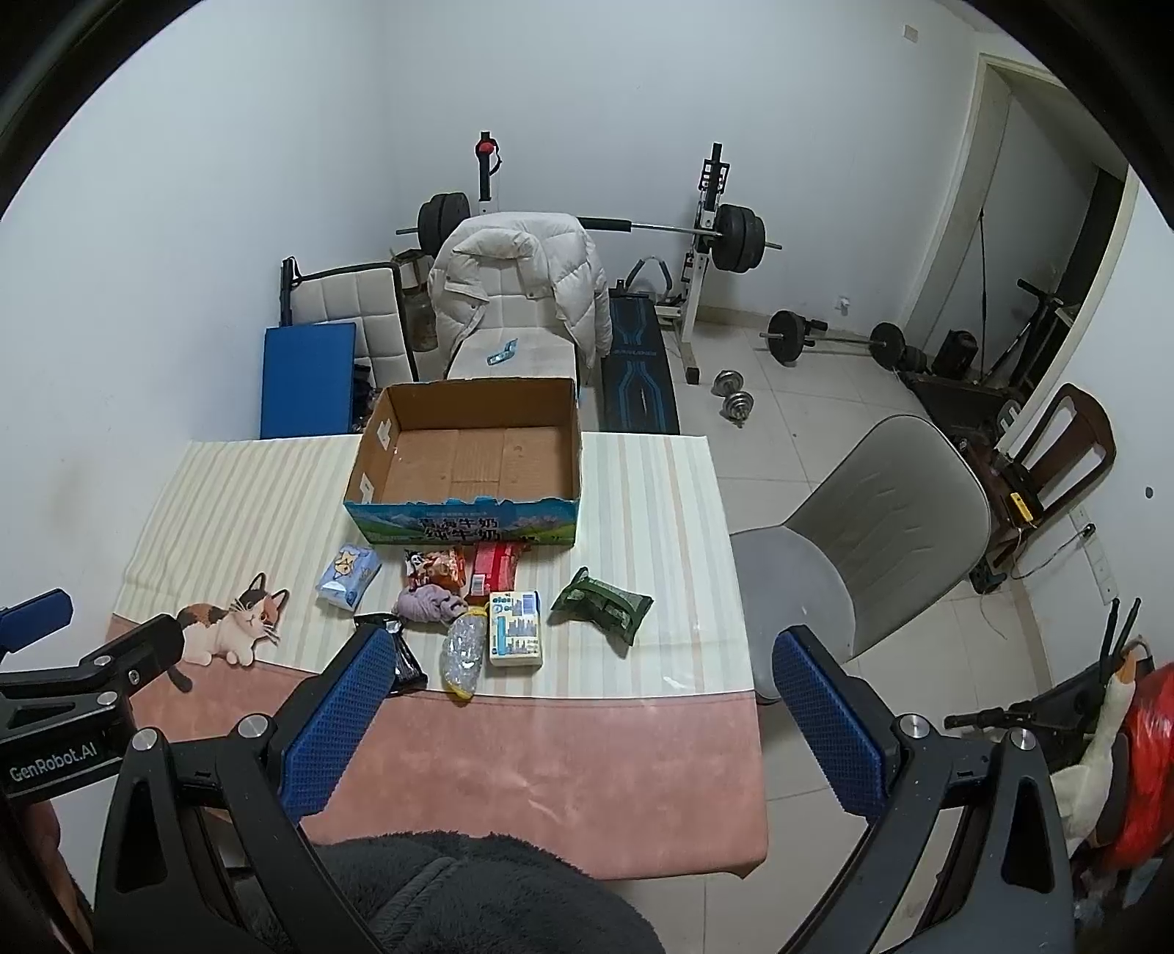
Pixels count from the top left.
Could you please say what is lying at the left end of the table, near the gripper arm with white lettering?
It is a cat-shaped item with white, orange and dark patches.

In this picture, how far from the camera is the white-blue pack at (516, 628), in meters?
0.527 metres

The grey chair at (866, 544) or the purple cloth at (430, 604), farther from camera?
the grey chair

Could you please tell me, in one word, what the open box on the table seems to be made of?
Cardboard

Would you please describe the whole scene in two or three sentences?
A table with a striped and pink covering holds an open box and several small packaged items, with gripper jaws with blue pads in the foreground. Behind it are a chair with a pale puffy jacket draped over it and a barbell on a rack. More weights lie on the tiled floor, and an empty chair stands to the right of the table.

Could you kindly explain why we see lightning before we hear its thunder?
Light travels much faster than sound, so the flash reaches us first.

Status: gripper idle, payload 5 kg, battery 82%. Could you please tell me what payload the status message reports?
5 kg

